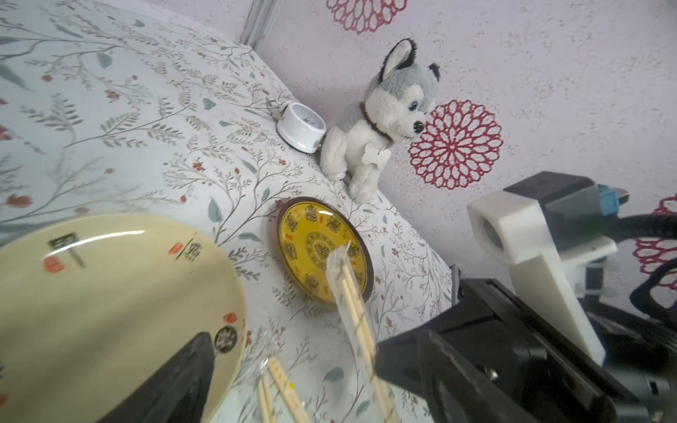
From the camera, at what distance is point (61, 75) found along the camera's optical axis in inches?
9.30

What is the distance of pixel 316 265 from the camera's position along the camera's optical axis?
0.294 metres

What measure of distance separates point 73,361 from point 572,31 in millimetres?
687

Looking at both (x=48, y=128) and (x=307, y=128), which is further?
(x=307, y=128)

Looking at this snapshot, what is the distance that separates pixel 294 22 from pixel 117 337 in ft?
2.241

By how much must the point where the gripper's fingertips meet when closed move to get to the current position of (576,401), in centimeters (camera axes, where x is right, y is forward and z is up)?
(11.8, 1.5, -3.3)

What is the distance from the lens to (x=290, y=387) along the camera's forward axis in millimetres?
192

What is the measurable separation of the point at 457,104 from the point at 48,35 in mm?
615

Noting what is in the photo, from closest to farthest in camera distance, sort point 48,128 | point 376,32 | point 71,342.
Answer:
point 71,342, point 48,128, point 376,32

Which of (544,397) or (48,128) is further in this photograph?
(48,128)

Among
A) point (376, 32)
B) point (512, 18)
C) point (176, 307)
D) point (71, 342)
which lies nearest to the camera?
point (71, 342)

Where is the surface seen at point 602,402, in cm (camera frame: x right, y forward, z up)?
(12.2, 10.3, -7.9)

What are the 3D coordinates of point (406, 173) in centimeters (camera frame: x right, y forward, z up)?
(20.2, 57.2, 8.0)

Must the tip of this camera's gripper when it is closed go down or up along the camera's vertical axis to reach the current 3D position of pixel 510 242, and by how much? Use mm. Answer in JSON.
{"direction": "up", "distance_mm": 35}

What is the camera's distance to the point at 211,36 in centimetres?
49.3

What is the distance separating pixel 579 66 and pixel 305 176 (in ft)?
1.572

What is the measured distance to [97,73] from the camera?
0.867ft

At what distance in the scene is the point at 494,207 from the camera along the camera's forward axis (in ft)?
0.410

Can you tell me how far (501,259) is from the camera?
0.125 m

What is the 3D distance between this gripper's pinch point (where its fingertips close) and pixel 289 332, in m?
0.140

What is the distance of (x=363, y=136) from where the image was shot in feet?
1.368

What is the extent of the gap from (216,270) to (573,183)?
232mm

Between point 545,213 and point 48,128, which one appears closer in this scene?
point 545,213

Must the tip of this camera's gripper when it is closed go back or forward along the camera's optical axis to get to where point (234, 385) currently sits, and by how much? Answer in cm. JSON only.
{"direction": "forward", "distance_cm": 7.4}

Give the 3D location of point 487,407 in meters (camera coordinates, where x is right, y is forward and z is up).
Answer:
(0.045, 0.065, -0.051)

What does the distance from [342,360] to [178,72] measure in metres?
0.427

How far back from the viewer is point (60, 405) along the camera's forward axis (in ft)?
0.392
